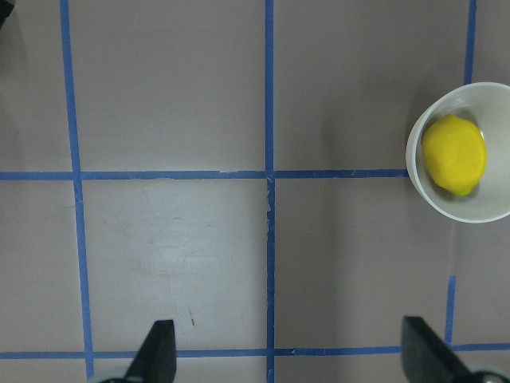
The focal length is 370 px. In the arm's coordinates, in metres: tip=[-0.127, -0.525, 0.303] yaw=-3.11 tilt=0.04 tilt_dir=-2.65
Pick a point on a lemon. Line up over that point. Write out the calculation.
Lemon: at (454, 155)
Going straight down, the gripper lands at: (260, 215)
Offset right in the picture ≈ 0.214 m
Offset up in the picture ≈ 0.069 m
Picture right, in the arm's axes = (cos(yaw), sin(yaw)) = (cos(-3.11), sin(-3.11)) = (-1.000, -0.032)
Picture up, in the arm's axes = (-sin(yaw), cos(yaw)) = (0.032, -1.000)
Move = offset right * picture right + offset up * picture up = 0.214 * (-1.000, -0.032) + 0.069 * (0.032, -1.000) = (-0.212, -0.076) m
Goal = tip + move = (-0.127, -0.525) + (-0.212, -0.076) = (-0.339, -0.601) m
Distance to move = sqrt((-0.212)^2 + (-0.076)^2) = 0.225 m
Lined up before moving (within 0.02 m)? 0.225 >= 0.02, so no
